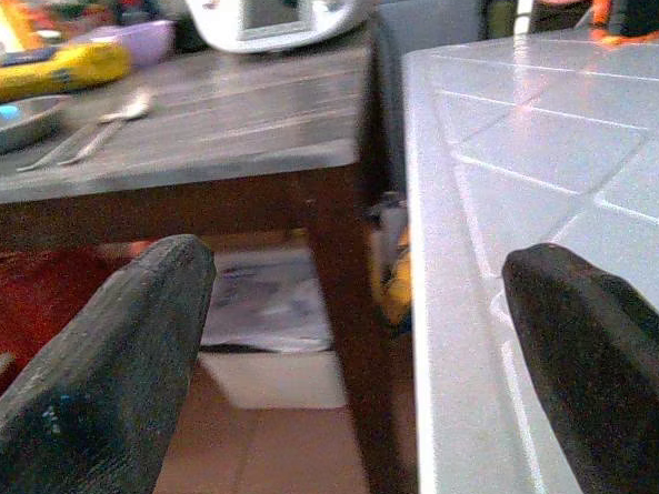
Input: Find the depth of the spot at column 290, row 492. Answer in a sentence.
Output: From the lens, the spot at column 290, row 492 is about 87.6 cm away.
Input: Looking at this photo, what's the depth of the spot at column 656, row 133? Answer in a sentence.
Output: The image puts the spot at column 656, row 133 at a depth of 30.4 cm.
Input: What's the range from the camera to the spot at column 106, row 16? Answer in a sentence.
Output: Relative to the camera, the spot at column 106, row 16 sits at a depth of 93.8 cm.
